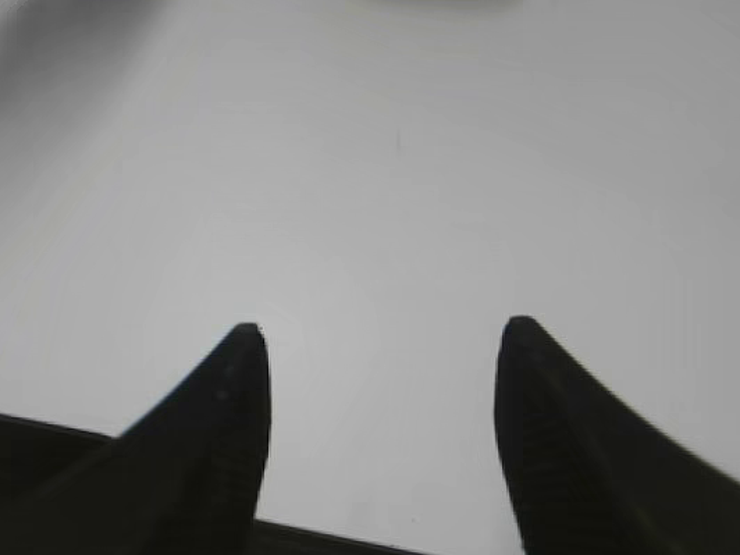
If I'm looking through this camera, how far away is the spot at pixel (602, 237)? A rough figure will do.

39 cm

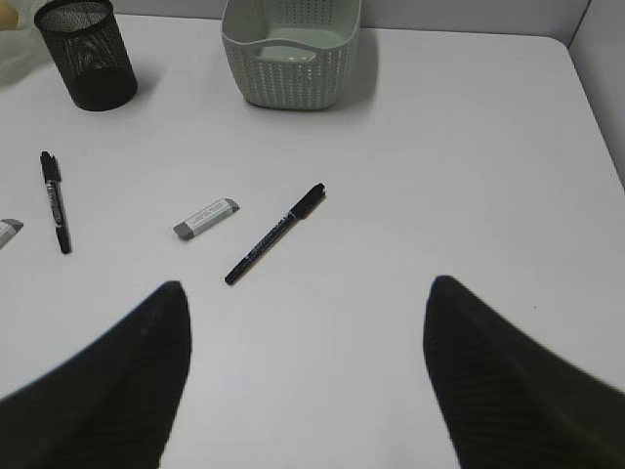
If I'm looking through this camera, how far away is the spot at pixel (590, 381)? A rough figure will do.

8 cm

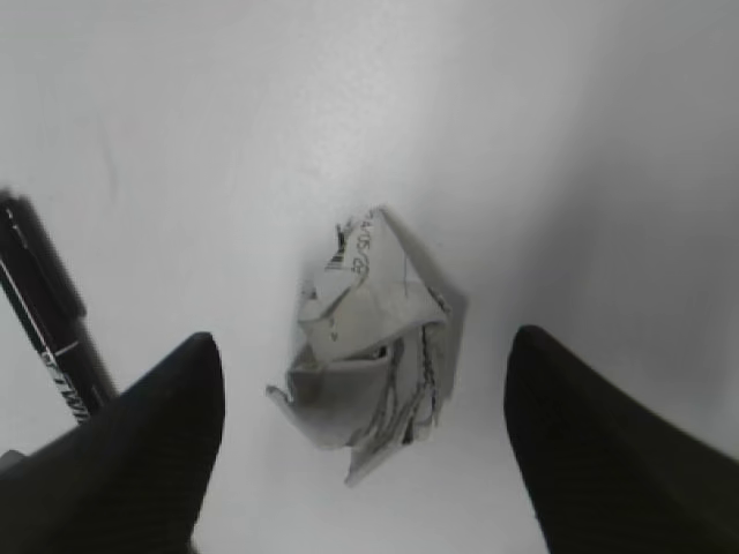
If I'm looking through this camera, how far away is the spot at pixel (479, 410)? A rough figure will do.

15 cm

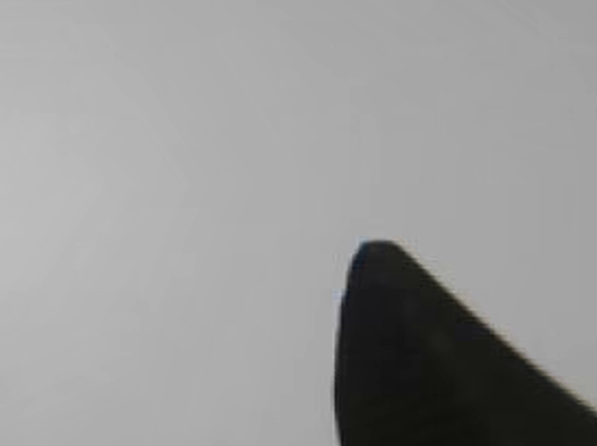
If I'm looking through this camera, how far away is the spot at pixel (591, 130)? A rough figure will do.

38 cm

